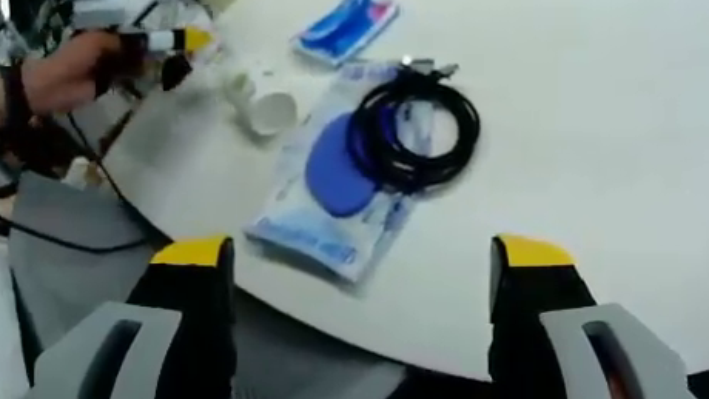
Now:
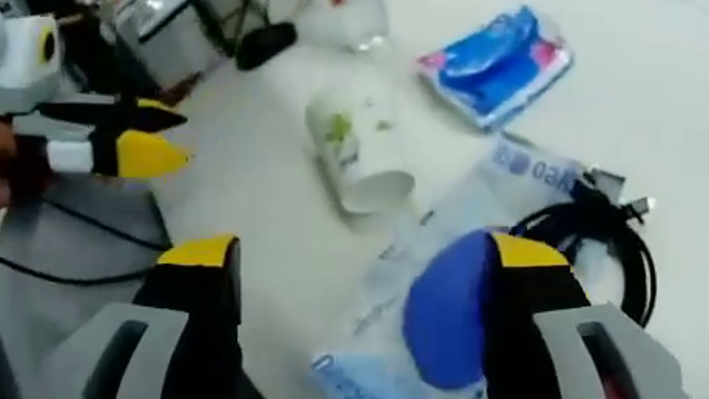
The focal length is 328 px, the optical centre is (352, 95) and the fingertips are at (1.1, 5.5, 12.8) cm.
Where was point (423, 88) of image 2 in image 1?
[295, 55]
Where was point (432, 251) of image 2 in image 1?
[313, 137]
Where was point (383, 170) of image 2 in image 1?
[271, 92]
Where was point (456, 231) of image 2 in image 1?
[326, 121]
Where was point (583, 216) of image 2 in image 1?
[407, 88]
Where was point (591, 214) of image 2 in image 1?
[413, 86]
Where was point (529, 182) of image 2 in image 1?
[365, 81]
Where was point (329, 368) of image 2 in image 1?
[267, 225]
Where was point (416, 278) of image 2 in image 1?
[308, 156]
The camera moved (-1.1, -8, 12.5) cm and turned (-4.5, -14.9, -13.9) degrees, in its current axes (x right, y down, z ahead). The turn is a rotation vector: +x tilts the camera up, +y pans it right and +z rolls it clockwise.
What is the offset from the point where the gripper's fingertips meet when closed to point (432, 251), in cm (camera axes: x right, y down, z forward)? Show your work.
Same point in image 1: (313, 137)
Lens distortion: too large to triangulate
Depth ≈ 18.1 cm
Right of the camera ≈ 4.9 cm
Down from the camera ≈ 9.6 cm
From the fingertips = (right, down, depth) − fingertips = (4.9, 9.6, 18.1) − (1.1, 5.5, 12.8) = (3.8, 4.1, 5.3) cm
Between the fingers? no
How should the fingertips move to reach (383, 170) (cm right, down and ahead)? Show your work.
Same point in image 1: (271, 92)
Lens distortion: small
Without the rotation = (271, 92) rotated by (4.5, 14.9, 13.9) degrees = (363, 58)
Disparity in y = 58 − 170 = -112 px
Pixels from centre = 58 − 95 = -37 px
Depth = (focal length × move down − pixels from centre × move ahead) / disparity = (328 × (-8) − (-37) × 12.5) / (-112) = (-2624 − (-462.5)) / (-112) = -2161.5 / (-112) = 19.3 cm
Right of the camera = (x − centre x) × depth / focal length = (383 − 352) × 19.3 / 328 = 1.8 cm
Down from the camera = (y − centre y) × depth / focal length = (170 − 95) × 19.3 / 328 = 4.4 cm
From the fingertips = (right, down, depth) − fingertips = (1.8, 4.4, 19.3) − (1.1, 5.5, 12.8) = (0.7, -1.1, 6.5) cm
Between the fingers? no
